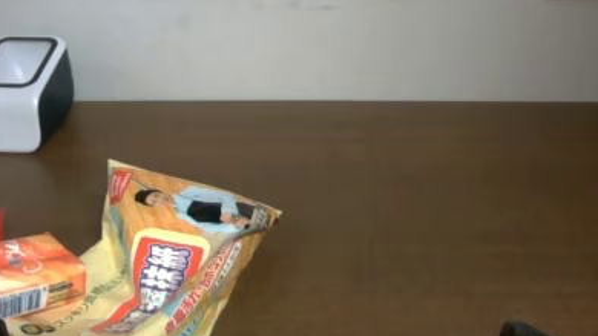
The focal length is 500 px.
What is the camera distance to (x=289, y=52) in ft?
1.994

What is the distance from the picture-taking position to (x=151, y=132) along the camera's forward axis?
1.780 ft

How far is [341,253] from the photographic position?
381mm

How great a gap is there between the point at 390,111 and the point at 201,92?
0.774 feet

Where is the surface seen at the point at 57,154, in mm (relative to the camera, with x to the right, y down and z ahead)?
(-250, -14, 491)

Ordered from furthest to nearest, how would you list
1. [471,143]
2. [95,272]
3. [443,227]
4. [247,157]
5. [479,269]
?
[471,143] > [247,157] > [443,227] > [479,269] > [95,272]

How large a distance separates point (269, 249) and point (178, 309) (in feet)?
0.404

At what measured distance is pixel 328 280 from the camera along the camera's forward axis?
13.97 inches

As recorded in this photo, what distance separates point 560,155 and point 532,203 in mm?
113

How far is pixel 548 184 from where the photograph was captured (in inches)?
19.20

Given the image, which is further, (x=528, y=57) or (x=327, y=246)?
(x=528, y=57)

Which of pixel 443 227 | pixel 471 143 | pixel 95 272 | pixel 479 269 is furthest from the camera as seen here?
pixel 471 143

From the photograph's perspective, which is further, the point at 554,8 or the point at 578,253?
the point at 554,8

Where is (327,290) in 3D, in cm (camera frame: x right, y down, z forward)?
(1.9, 8.4, 34.5)

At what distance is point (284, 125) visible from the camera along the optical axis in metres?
0.573

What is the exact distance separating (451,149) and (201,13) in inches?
12.59

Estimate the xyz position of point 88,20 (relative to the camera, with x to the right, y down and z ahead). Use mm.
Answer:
(-250, -175, 566)

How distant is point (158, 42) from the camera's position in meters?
0.586

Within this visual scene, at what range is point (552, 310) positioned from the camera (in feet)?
1.127

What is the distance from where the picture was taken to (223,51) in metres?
0.599

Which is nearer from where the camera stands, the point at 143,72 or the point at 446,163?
the point at 446,163

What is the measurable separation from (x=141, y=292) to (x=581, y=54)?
60.2cm

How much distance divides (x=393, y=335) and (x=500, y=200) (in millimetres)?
201
